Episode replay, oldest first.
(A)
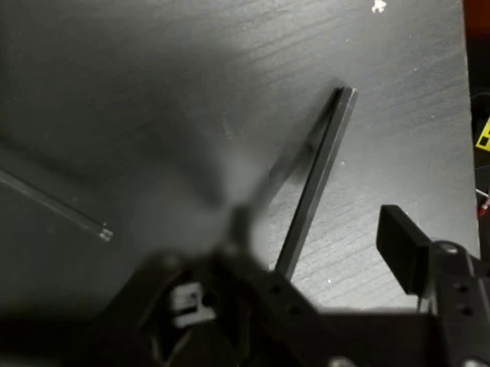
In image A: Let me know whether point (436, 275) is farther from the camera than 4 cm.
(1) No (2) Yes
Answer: 2
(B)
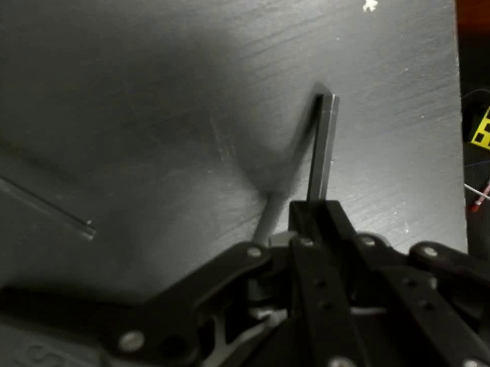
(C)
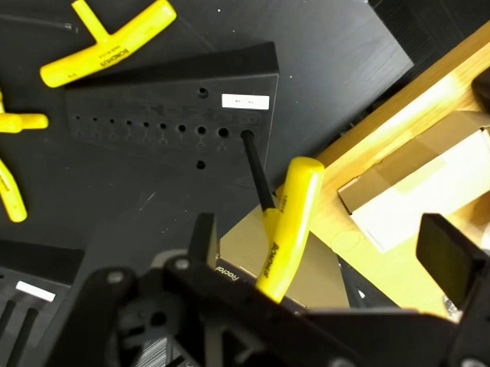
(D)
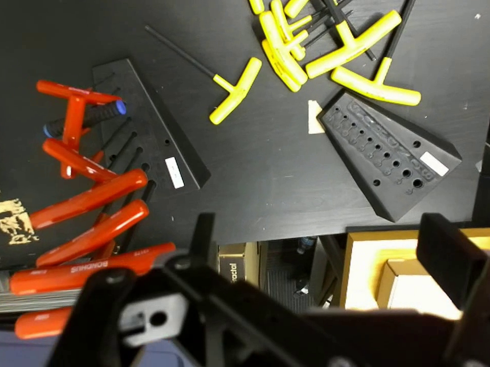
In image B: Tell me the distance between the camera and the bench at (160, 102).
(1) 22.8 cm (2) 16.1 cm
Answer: 2
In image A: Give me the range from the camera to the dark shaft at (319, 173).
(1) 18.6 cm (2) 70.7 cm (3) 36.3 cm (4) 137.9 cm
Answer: 1
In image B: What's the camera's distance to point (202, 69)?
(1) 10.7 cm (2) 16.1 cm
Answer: 2
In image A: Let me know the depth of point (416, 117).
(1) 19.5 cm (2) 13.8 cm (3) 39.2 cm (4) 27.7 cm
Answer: 1
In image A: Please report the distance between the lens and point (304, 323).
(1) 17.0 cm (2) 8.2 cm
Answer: 2
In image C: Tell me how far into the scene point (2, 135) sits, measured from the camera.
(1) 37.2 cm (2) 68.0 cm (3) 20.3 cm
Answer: 1
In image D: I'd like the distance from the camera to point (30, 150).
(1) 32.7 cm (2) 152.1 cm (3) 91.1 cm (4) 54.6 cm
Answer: 4
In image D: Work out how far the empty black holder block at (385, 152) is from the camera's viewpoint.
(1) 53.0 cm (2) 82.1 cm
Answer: 1
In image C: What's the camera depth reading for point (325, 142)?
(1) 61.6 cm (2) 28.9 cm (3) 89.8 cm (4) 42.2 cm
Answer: 4
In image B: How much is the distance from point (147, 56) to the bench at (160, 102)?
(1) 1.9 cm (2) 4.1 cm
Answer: 1
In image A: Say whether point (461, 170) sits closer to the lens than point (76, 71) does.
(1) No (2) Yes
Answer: 1
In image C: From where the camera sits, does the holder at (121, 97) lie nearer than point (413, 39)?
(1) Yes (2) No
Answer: 1
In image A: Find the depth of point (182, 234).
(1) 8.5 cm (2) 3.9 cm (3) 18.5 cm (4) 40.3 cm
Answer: 3
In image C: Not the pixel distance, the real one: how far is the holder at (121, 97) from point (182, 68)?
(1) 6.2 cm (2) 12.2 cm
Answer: 1
